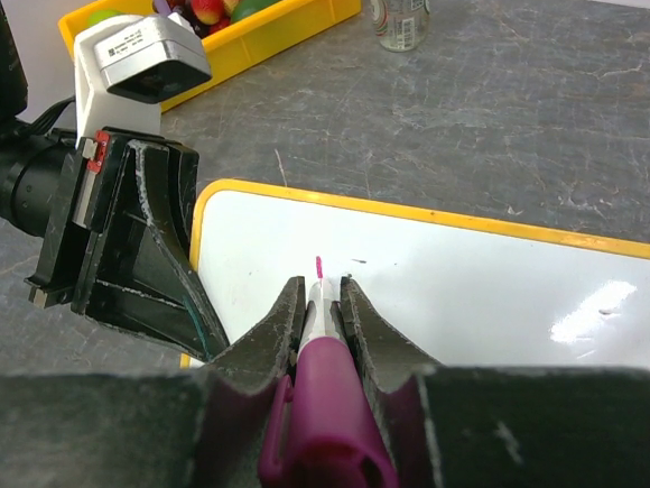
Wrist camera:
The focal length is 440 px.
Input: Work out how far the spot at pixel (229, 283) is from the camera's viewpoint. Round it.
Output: 0.24 meters
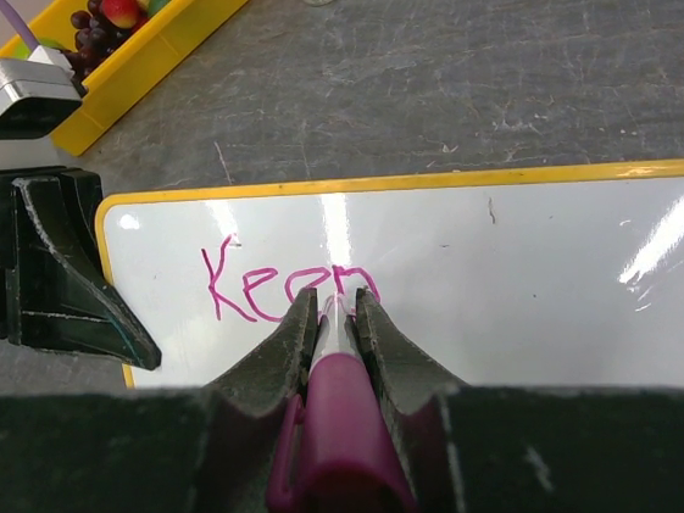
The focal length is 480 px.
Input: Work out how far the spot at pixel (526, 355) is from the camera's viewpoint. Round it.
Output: 0.19 meters
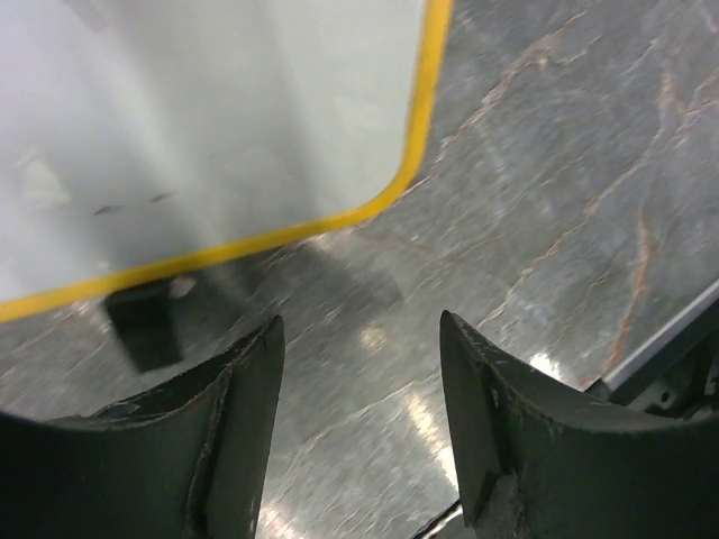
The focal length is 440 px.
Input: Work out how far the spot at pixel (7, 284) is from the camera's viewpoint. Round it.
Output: 0.12 meters
